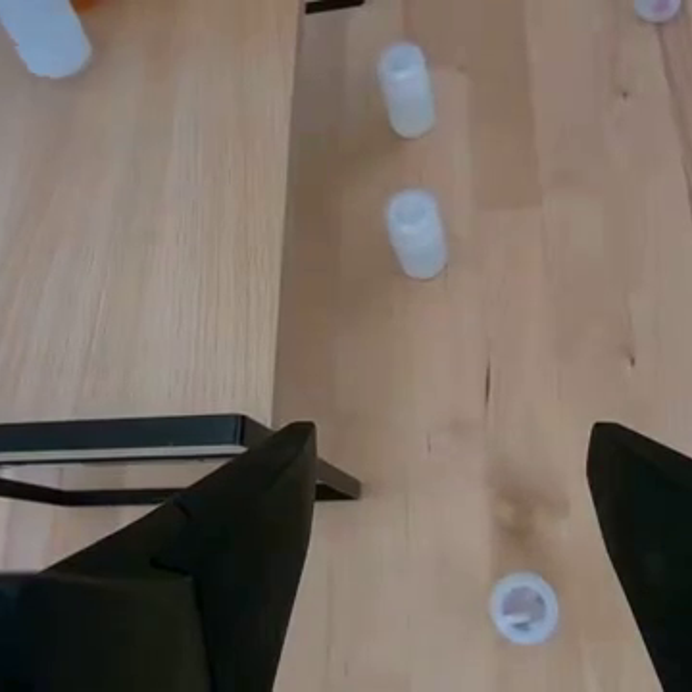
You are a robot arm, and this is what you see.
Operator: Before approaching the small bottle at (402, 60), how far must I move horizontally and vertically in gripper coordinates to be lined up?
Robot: Left 0.6 centimetres; up 9.6 centimetres.
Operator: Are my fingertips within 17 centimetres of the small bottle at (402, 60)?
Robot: Nope.
